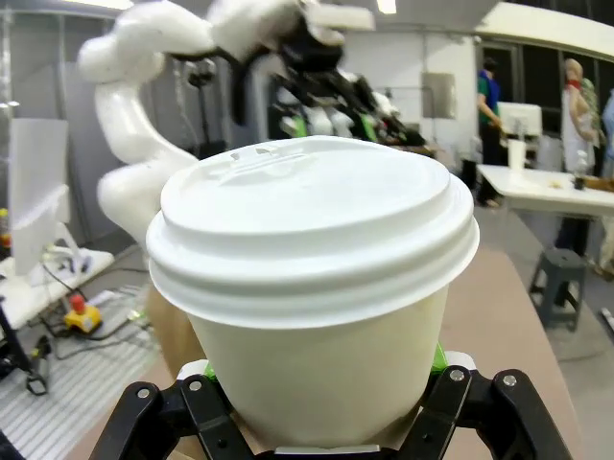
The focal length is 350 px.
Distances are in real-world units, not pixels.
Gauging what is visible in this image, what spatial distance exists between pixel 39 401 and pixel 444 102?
651.6 cm

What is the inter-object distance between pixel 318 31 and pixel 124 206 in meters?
0.501

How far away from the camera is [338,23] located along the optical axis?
1.140 ft

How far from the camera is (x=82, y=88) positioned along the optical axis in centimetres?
249.1

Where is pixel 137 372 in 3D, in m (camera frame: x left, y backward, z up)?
(0.365, -0.654, -0.288)

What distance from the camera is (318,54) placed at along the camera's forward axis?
0.393 m

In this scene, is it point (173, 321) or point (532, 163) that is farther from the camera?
point (532, 163)

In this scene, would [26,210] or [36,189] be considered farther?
[36,189]

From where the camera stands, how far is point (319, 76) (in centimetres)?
42.0

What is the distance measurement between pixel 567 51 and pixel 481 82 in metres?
3.122

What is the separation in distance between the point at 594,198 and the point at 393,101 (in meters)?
5.221

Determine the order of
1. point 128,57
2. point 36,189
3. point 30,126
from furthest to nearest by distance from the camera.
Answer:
point 36,189, point 30,126, point 128,57

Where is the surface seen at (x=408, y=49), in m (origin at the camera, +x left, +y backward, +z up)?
(-1.797, -5.412, 3.366)

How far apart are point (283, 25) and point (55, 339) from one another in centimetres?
90.8

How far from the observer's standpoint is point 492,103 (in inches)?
142.25

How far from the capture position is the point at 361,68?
5761 mm

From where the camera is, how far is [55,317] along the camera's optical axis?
780 mm

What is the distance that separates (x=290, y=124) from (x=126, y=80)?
438 mm

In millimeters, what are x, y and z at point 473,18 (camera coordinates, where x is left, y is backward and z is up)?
(-2549, -4171, 3371)

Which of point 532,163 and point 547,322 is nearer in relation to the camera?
point 547,322

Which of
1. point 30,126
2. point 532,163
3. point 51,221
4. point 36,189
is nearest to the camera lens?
point 30,126

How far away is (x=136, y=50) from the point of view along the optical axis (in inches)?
21.11

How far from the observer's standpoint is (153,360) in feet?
2.263
